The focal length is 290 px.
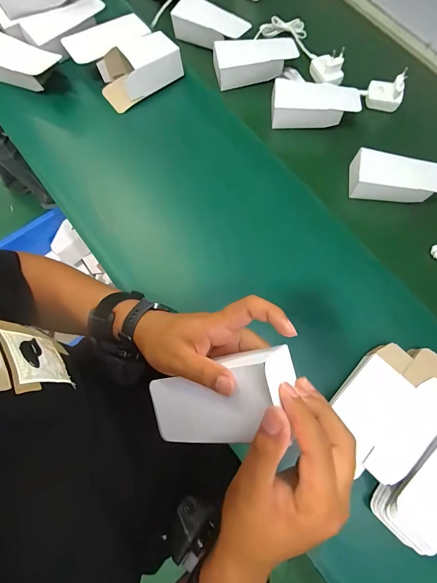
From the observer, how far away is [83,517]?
0.326 meters

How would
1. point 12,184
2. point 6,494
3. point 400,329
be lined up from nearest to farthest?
1. point 6,494
2. point 400,329
3. point 12,184

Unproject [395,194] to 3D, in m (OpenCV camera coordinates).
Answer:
(0.285, -0.153, 0.452)

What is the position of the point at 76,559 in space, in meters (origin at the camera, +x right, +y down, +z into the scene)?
(-0.149, 0.285, 0.297)

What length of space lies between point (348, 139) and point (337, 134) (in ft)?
0.084

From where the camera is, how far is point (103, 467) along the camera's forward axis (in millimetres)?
363

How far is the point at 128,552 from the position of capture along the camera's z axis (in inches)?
11.87

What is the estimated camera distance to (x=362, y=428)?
1.078 feet

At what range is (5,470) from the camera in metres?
0.336

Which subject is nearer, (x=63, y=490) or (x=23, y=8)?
(x=63, y=490)

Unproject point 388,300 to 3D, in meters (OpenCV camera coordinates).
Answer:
(0.256, 0.015, 0.415)

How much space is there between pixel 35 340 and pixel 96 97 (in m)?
0.500

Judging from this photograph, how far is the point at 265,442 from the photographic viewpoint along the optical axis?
17.8cm

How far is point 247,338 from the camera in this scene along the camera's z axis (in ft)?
0.864

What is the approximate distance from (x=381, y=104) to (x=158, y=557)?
771 mm

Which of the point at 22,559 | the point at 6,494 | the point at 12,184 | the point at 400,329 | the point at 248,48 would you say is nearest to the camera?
the point at 22,559

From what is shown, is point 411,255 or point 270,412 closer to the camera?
point 270,412

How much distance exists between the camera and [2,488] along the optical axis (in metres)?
0.326

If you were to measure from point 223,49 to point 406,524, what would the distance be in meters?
0.767

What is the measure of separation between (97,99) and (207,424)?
0.607 metres

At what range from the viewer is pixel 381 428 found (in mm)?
328

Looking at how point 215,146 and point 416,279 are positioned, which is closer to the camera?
point 416,279
